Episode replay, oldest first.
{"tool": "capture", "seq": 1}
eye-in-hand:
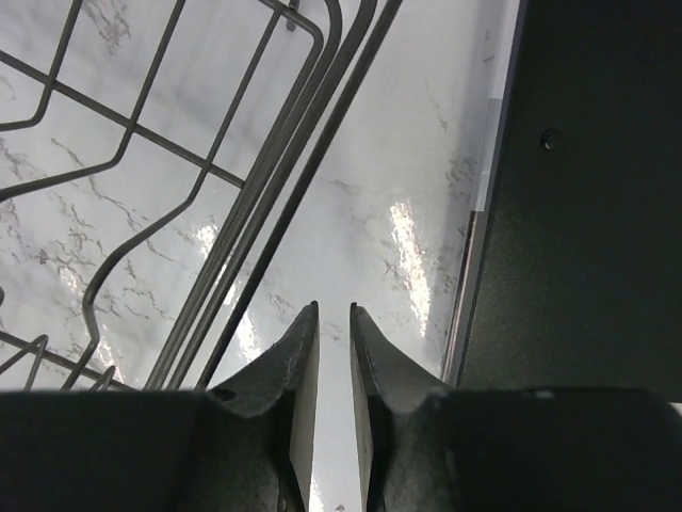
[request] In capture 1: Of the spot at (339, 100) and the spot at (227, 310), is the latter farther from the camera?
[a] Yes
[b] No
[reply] a
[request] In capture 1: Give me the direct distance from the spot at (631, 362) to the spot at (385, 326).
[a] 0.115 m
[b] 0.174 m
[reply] a
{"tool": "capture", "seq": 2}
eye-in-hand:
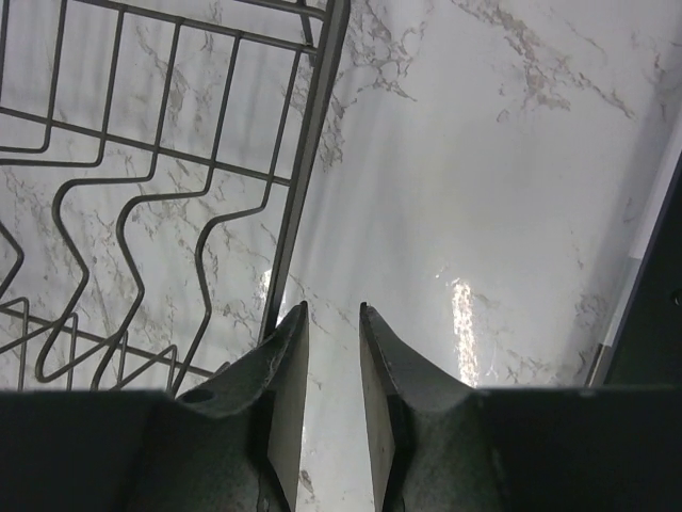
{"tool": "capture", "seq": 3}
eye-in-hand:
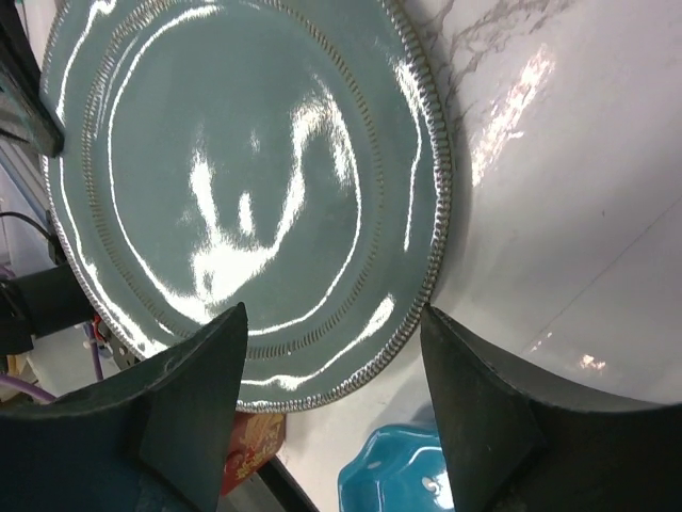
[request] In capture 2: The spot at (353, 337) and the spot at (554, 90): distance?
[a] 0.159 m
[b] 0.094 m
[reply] a
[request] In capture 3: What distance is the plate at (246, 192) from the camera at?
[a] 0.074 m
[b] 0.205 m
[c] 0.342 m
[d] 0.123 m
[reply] b
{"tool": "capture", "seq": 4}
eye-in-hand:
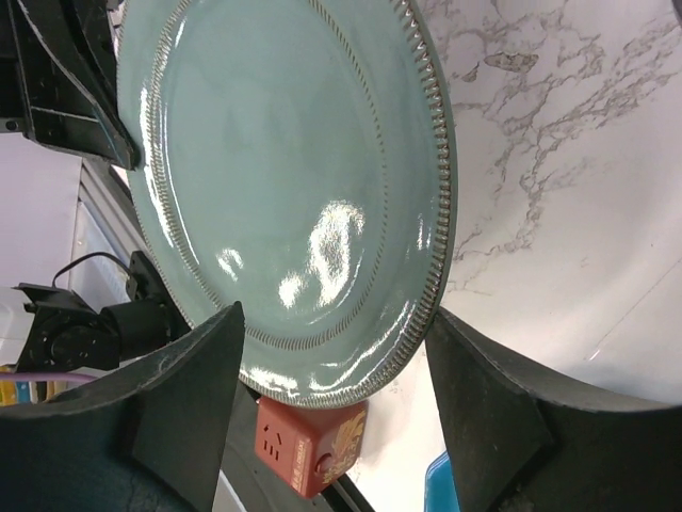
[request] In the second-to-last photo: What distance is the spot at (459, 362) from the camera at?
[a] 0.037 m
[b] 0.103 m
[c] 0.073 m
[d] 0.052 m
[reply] b
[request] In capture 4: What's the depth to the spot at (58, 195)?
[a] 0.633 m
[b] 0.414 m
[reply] a
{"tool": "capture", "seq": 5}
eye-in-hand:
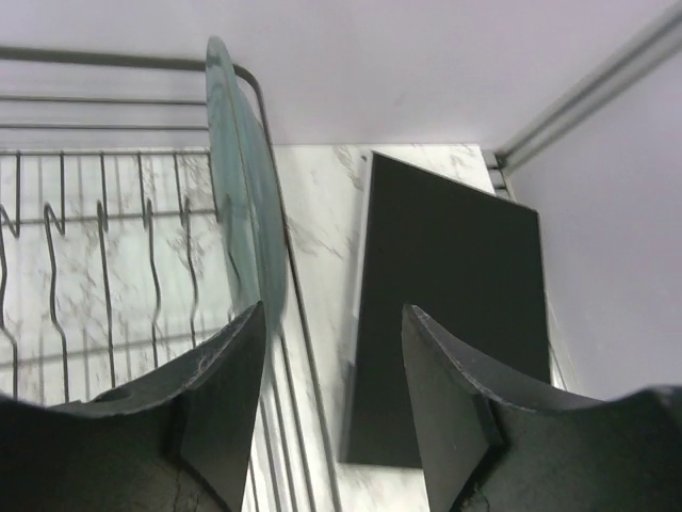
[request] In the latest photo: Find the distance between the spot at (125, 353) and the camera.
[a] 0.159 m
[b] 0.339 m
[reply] b
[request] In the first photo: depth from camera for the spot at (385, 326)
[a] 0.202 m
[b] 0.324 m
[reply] a
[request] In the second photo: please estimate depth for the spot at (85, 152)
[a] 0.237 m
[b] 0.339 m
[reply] a
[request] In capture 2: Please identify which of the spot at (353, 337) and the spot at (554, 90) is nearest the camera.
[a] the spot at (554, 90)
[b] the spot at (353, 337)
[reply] a
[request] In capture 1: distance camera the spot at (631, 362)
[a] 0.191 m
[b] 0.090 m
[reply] a
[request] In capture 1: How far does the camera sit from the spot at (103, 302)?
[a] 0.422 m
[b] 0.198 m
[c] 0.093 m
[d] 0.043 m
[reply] b
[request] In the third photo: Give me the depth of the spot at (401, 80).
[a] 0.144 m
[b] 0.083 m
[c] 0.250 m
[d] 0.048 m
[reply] a
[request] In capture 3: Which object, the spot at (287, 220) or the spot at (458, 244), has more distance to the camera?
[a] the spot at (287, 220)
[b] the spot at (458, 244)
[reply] a
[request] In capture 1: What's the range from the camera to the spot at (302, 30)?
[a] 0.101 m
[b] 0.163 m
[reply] b
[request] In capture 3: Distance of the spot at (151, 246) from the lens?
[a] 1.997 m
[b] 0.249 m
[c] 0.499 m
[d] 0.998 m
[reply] b
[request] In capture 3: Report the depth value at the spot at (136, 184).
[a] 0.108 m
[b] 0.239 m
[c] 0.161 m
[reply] b
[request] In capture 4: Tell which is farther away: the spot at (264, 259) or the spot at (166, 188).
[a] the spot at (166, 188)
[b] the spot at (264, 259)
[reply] a
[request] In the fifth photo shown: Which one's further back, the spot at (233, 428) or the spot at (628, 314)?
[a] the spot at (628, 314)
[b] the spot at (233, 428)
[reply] a
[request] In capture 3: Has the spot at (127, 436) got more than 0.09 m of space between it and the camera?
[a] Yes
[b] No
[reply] b
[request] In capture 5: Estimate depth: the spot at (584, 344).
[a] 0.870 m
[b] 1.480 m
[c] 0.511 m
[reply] c
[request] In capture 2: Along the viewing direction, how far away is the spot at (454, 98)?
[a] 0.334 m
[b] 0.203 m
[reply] b
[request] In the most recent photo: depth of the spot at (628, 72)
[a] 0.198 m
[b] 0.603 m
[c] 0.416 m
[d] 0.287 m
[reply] c
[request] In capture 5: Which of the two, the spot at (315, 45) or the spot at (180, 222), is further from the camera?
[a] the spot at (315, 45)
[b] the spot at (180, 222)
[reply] b
